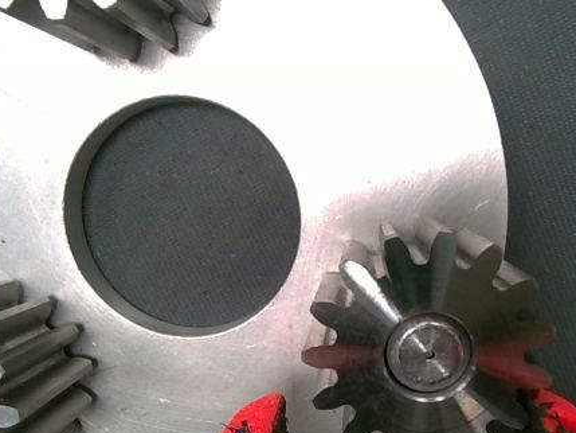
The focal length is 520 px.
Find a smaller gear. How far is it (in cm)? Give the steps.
Position in the image: (428, 336)
Edge pixels: (321, 288), (514, 395)
Apparent size = √((514 − 321)² + (395 − 288)²) = 221 px
Real size ≈ 3.8 cm
Depth = focal length × real size ÷ apparent size = 520 × 3.8 ÷ 221 = 8.9 cm
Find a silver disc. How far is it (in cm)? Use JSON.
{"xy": [340, 54], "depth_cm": 10.5}
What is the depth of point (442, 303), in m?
0.09
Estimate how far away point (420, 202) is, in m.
0.11
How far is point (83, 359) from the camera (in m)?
0.12
